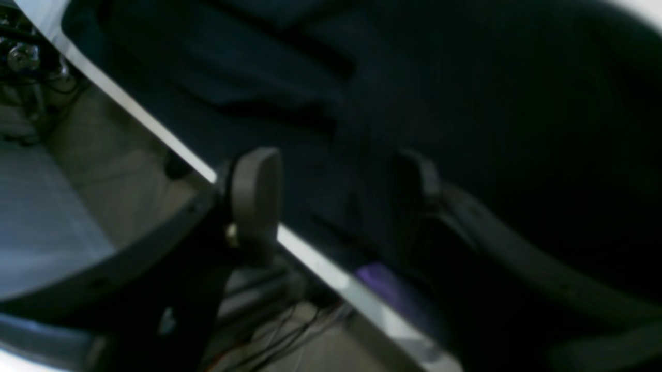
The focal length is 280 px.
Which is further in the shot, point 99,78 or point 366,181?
point 99,78

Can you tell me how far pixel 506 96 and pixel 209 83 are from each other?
21.3 cm

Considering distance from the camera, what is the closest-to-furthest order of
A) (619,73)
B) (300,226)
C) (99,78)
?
1. (619,73)
2. (300,226)
3. (99,78)

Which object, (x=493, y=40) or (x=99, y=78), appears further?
(x=99, y=78)

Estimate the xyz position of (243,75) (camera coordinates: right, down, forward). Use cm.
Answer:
(-6.7, -8.5, 21.6)

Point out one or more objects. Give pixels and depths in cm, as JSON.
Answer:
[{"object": "table", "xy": [342, 281], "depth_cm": 18.7}, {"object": "black T-shirt", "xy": [492, 104], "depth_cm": 15.4}]

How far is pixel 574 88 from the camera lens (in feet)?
0.457

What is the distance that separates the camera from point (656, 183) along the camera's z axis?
5.04 inches

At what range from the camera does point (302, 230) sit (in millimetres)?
200

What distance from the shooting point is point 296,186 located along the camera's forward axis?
0.201m

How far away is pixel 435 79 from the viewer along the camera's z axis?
0.166 m

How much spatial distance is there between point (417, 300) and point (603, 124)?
0.429 feet

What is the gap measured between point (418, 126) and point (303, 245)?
0.109 metres

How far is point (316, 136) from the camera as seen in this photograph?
194 millimetres

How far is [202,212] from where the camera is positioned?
0.259ft

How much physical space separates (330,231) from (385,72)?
107mm

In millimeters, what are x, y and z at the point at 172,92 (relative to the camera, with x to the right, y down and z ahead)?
(-142, -84, 252)

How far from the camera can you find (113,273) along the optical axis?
5.7cm
